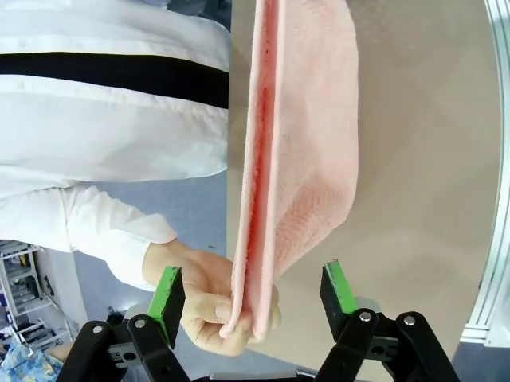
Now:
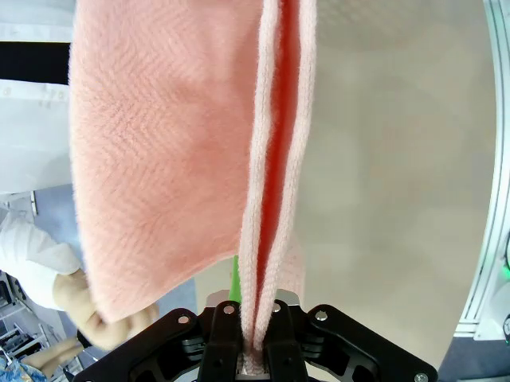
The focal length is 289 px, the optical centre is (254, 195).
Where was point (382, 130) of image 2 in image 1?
[395, 140]
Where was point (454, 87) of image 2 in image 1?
[461, 101]
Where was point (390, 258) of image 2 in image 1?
[402, 256]
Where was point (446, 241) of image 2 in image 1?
[454, 242]
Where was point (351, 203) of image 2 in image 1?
[367, 204]
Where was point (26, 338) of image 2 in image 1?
[50, 333]
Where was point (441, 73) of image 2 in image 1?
[448, 88]
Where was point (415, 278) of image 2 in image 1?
[425, 276]
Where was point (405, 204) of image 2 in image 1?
[415, 207]
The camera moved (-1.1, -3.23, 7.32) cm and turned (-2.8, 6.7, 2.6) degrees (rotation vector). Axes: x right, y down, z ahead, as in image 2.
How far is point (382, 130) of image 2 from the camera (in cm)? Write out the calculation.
Same point in image 1: (395, 140)
Lens distortion: too large to triangulate
Depth by eye: about 44.6 cm
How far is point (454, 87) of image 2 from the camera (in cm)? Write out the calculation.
Same point in image 1: (461, 101)
Lens distortion: too large to triangulate
Depth by eye: about 38.2 cm
